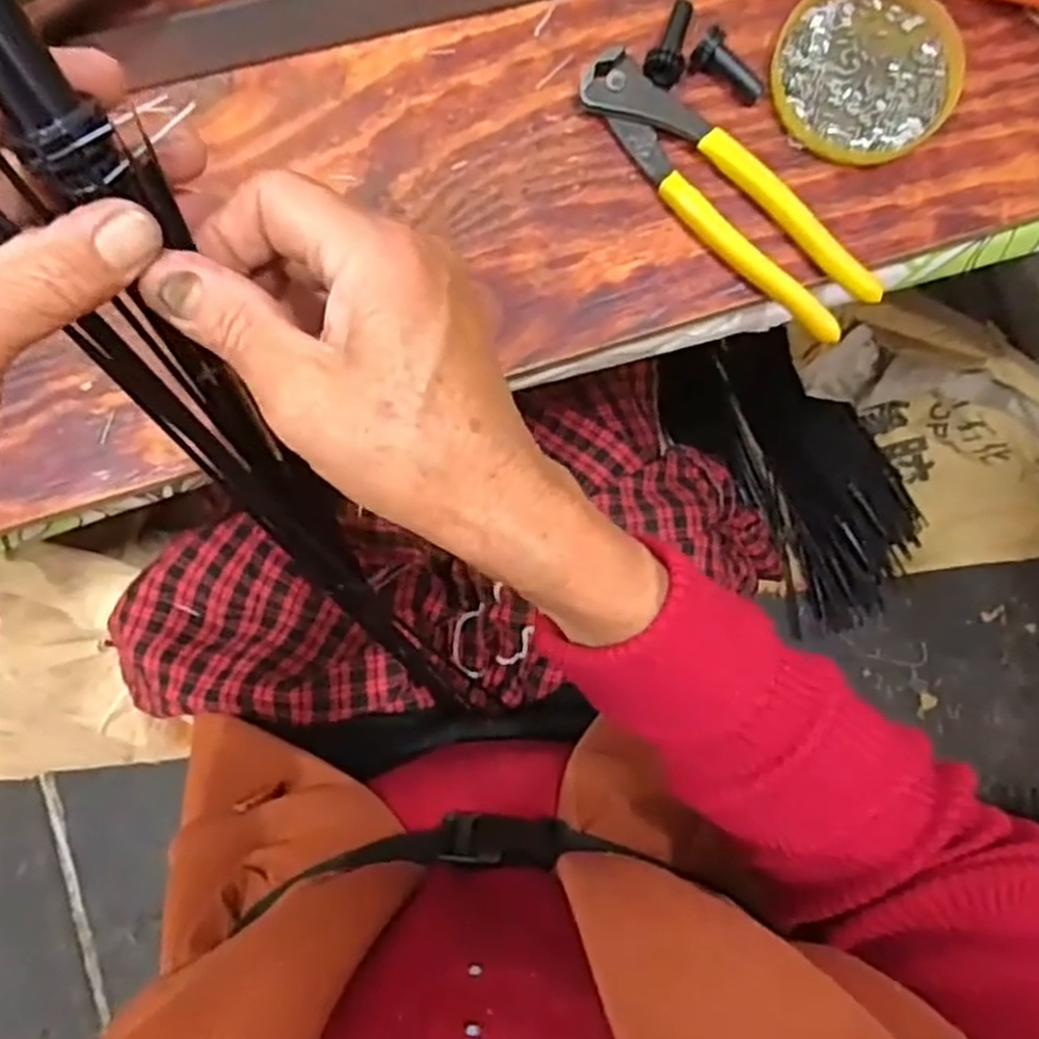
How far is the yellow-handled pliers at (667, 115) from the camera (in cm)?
37.7
